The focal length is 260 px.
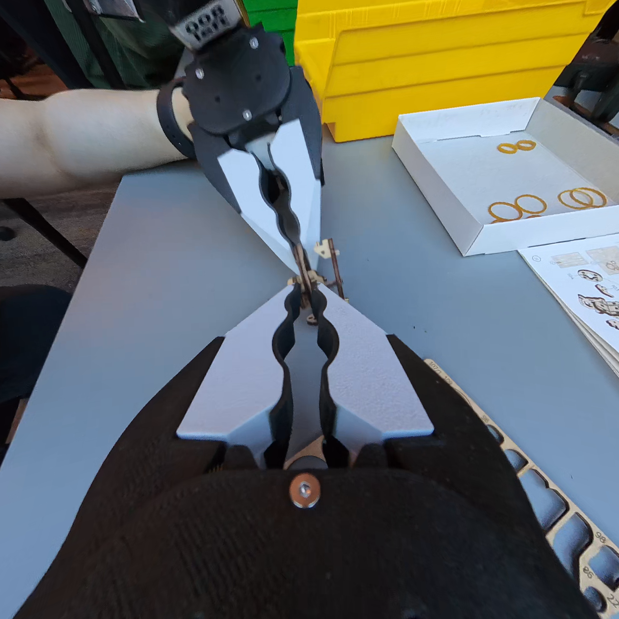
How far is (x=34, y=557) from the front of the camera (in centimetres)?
12.9

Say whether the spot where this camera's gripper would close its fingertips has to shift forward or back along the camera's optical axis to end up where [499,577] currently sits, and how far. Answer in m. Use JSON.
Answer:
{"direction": "back", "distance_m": 0.113}

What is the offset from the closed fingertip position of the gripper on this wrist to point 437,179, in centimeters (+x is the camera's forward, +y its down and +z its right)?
(8.0, -10.3, 11.7)

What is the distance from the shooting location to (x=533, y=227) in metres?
0.20

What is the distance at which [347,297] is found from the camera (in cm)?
20.5

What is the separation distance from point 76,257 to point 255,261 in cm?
73.1

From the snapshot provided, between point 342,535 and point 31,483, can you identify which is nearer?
point 342,535

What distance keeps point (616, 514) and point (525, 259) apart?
0.555 ft

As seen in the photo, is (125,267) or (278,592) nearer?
(278,592)

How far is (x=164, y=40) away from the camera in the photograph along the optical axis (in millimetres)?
546

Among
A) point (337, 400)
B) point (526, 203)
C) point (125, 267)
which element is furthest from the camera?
point (526, 203)

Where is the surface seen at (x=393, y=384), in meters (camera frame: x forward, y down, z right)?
(0.077, 0.022, 0.025)

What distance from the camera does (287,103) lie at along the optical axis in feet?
0.57

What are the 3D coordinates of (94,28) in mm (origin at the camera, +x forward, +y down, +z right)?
(424, -460, -351)

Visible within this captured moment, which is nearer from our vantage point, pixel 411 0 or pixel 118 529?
pixel 118 529

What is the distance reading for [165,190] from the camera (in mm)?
289

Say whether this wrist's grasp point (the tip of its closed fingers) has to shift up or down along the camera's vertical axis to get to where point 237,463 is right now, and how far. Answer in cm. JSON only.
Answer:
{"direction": "down", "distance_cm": 4.7}

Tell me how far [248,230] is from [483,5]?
19.72 inches

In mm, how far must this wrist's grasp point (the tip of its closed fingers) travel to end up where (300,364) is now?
56

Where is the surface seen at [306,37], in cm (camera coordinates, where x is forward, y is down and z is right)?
(37.4, -39.2, -0.5)

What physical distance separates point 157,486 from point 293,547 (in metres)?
0.03

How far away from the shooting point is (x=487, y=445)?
6.2cm

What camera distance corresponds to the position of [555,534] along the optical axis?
0.405ft

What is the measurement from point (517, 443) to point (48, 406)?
11.38 inches

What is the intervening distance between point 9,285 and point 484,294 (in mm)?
1752

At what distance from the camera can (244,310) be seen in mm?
202

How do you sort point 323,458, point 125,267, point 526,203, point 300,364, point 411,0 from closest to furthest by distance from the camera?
point 323,458 < point 300,364 < point 125,267 < point 526,203 < point 411,0
